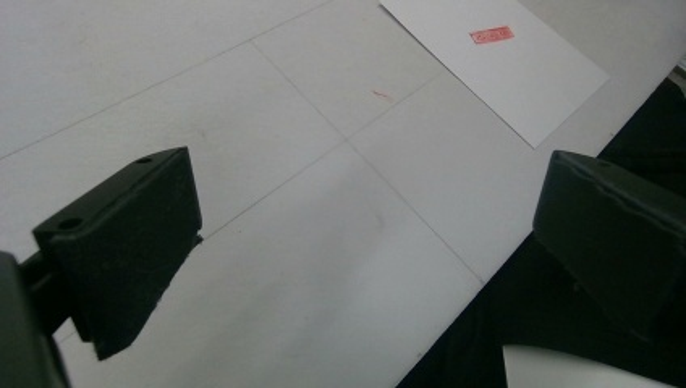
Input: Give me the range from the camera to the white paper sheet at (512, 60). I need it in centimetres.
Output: Roughly 25.0 centimetres.
